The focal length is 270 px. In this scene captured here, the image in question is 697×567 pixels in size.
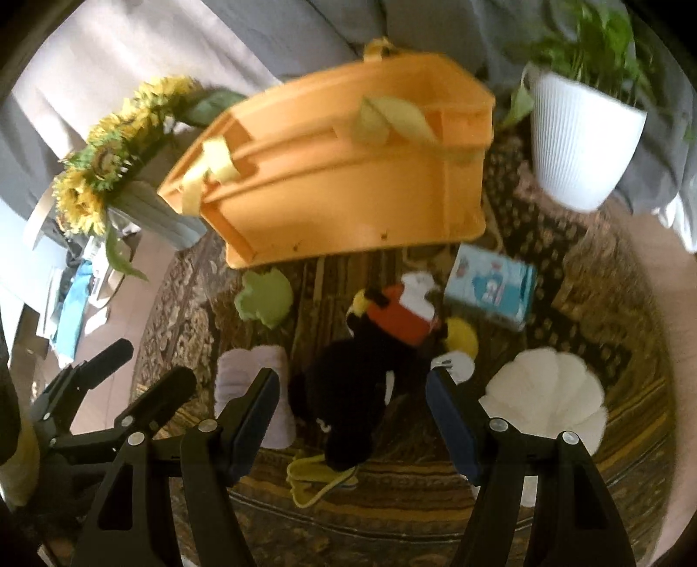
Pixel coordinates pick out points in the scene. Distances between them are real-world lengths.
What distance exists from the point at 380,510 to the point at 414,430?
71mm

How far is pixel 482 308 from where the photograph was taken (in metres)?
0.186

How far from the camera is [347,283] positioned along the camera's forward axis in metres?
0.257

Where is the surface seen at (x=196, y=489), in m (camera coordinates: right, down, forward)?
(-0.039, 0.047, 0.046)

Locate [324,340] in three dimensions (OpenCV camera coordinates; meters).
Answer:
(-0.024, 0.036, 0.237)

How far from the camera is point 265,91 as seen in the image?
10.15 inches

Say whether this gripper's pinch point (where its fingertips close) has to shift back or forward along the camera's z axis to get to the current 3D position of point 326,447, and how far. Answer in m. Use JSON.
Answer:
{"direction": "forward", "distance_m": 0.035}

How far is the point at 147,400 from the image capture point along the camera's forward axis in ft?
0.296

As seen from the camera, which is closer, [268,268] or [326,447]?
[326,447]

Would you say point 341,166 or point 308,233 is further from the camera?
point 308,233

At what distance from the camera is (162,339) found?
30.3 centimetres

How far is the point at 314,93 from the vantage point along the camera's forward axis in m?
0.255

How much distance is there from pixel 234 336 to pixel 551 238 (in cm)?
35.0

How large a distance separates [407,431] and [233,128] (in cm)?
39.3

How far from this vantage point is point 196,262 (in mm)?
353

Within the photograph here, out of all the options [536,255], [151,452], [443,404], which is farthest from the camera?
[536,255]

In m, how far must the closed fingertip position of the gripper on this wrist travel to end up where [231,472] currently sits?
0.079

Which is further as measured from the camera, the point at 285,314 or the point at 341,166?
the point at 285,314

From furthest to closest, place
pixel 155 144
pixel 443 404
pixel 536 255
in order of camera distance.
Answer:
pixel 155 144 → pixel 536 255 → pixel 443 404

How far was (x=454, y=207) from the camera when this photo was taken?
0.211m

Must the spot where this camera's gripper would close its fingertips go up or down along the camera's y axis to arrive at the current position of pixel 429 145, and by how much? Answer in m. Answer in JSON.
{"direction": "up", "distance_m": 0.131}

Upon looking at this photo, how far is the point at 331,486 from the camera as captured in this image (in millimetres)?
156

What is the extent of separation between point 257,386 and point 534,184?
349 mm

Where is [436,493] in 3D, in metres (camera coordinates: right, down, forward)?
(0.062, 0.141, 0.152)

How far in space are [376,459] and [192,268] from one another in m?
0.350

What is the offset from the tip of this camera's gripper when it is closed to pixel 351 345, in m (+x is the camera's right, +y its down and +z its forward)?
(-0.002, -0.007, 0.046)

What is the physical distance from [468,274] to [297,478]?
20.3 centimetres
